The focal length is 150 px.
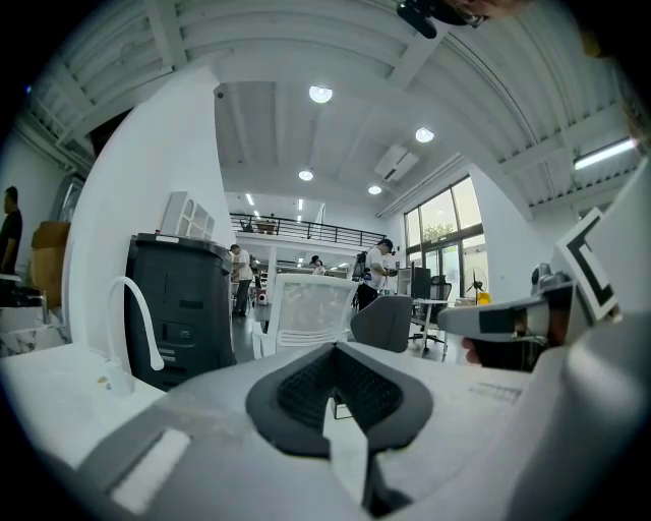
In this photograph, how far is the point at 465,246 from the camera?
11.302 feet

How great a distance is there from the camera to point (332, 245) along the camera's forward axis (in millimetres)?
5567

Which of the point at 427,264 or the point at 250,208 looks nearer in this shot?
the point at 427,264

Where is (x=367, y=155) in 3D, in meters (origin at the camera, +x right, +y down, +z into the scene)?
(1.284, -3.553, 4.279)

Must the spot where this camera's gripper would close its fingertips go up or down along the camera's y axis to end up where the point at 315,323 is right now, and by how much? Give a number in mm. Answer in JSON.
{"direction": "down", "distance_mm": 250}

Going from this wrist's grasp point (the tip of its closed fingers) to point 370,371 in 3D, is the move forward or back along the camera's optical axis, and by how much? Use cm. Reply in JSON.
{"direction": "back", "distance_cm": 3.8}

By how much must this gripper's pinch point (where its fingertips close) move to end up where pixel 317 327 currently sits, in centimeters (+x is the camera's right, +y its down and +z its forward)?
(-6.1, 27.6, 66.4)

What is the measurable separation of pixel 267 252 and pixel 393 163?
17.010 feet

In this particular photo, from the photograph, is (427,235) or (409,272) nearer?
(409,272)

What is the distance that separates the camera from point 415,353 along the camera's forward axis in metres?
1.792

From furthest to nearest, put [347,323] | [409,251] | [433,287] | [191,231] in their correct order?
[409,251] → [433,287] → [191,231] → [347,323]

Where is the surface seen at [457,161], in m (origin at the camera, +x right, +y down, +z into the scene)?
(3.419, -2.744, 2.882)

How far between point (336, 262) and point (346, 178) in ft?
10.806

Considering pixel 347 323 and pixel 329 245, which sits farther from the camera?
pixel 329 245

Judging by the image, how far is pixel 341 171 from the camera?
16.626ft

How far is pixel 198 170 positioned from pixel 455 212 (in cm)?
607.2

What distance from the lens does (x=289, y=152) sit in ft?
14.863

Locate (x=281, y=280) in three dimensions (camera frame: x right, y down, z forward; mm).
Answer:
(-199, 67, 636)

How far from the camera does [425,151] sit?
3.514 m

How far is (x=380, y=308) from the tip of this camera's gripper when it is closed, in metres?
0.770

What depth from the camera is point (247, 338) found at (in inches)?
76.89

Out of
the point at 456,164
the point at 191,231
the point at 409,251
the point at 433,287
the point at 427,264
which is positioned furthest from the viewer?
the point at 409,251

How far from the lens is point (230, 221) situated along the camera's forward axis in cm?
335.0

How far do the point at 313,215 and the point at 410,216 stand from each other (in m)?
3.962

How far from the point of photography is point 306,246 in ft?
17.891

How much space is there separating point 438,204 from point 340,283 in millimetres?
5490

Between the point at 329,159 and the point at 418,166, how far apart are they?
9.787 ft
